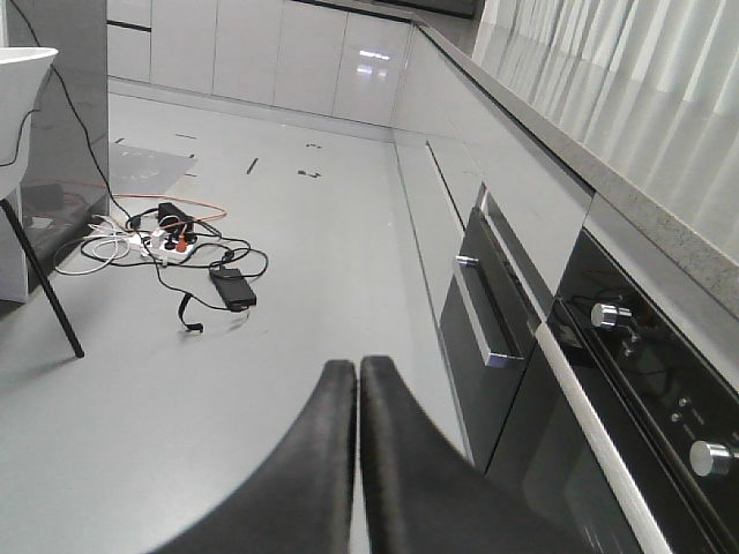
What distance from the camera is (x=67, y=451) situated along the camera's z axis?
1224 mm

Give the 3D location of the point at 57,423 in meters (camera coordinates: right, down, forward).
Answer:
(-0.667, 0.386, 1.288)

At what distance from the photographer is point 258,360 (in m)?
1.600

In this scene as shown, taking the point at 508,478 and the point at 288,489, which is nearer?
the point at 288,489

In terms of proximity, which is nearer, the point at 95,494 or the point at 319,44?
the point at 95,494

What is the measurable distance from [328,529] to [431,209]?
2.136 metres

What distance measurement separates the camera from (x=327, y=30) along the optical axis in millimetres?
3610

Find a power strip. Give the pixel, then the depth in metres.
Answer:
(173, 242), 2.057 metres

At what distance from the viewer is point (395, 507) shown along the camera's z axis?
0.219ft

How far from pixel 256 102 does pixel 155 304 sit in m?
2.382

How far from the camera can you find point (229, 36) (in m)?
3.632

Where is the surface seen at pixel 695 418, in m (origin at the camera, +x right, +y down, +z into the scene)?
(0.340, 0.167, 0.573)

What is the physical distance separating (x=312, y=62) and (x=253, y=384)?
2.707 m

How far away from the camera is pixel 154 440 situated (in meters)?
1.292

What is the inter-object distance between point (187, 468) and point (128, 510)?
5.69 inches

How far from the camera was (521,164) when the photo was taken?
46.87 inches

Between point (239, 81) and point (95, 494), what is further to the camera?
point (239, 81)

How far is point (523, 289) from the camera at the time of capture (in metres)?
1.086
